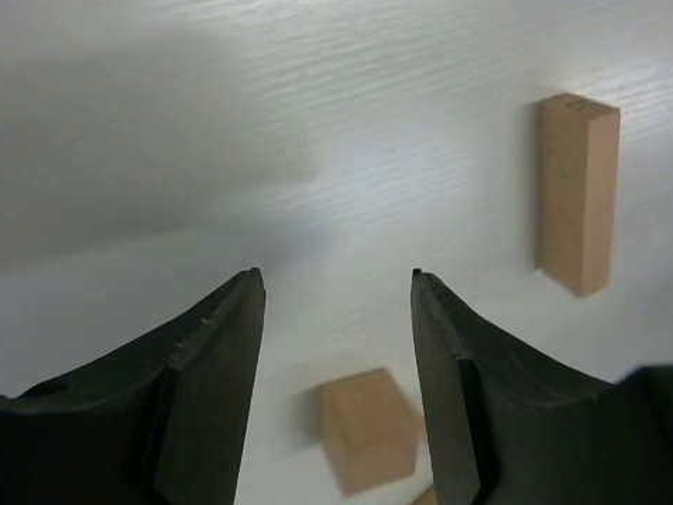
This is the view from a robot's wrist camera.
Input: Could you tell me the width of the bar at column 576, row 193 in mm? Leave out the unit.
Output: 29
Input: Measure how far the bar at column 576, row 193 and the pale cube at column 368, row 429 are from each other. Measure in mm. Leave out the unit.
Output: 110
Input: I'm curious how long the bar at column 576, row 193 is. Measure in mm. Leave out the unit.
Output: 77
